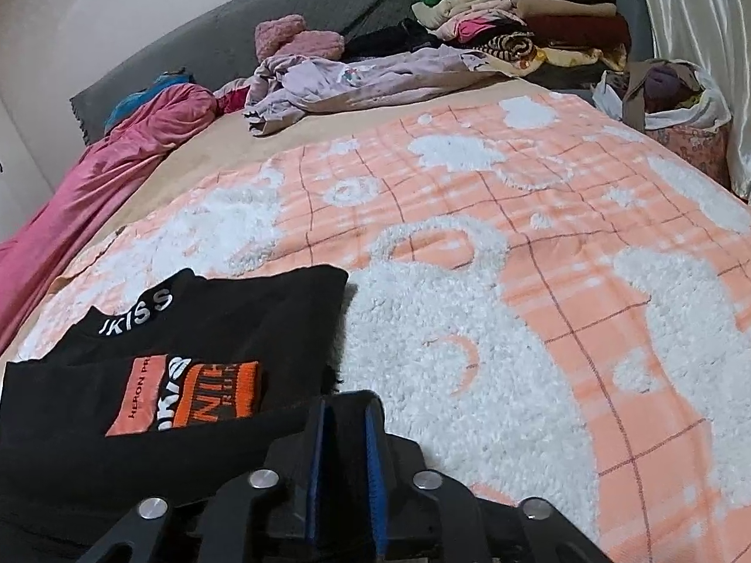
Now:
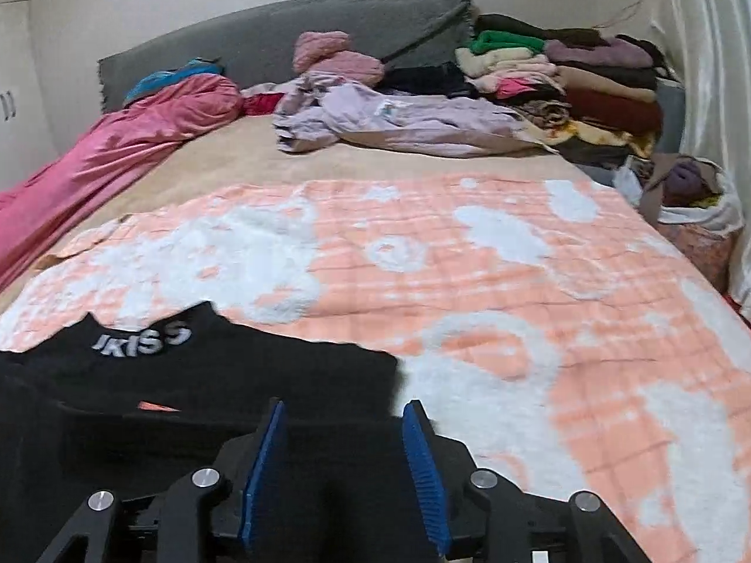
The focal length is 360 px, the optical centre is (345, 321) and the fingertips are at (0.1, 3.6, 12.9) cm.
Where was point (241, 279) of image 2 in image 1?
[217, 246]
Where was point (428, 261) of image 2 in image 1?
[380, 190]
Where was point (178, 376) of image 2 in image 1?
[164, 330]
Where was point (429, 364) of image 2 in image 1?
[377, 271]
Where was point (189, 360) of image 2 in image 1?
[173, 316]
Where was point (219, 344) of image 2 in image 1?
[197, 298]
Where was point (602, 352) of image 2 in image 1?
[556, 230]
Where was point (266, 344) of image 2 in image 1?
[235, 288]
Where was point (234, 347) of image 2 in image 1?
[208, 297]
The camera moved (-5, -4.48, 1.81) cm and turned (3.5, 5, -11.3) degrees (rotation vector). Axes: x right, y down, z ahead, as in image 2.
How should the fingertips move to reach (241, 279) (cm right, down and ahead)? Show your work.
Match in image 1: (217, 246)
Lens distortion: too large to triangulate
Depth by eye ≈ 33.3 cm
Right of the camera ≈ -10.0 cm
Down from the camera ≈ -4.0 cm
From the fingertips = (right, down, depth) - fingertips = (-10.0, -4.0, 33.3) - (0.1, 3.6, 12.9) = (-10.1, -7.6, 20.4) cm
Would closing now pinch that exact spot? no
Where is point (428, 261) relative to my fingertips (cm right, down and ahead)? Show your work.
Match in image 1: (380, 190)
Lens distortion: small
Without the rotation = (380, 190) rotated by (-3.5, -5, 11.3) degrees = (370, 221)
Parallax in x = 370 - 428 = -58 px
Pixels from centre = 370 - 345 = 25 px
Depth = (focal length * move right - pixels from centre * move ahead) / parallax = (360 * (-5) - 25 * 1.81) / (-58) = (-1800 - 45.25) / (-58) = -1845.25 / (-58) = 31.8 cm
Right of the camera ≈ 7.6 cm
Down from the camera ≈ -5.4 cm
From the fingertips = (right, down, depth) - fingertips = (7.6, -5.4, 31.8) - (0.1, 3.6, 12.9) = (7.5, -9.0, 18.9) cm
Would closing now pinch that exact spot? no
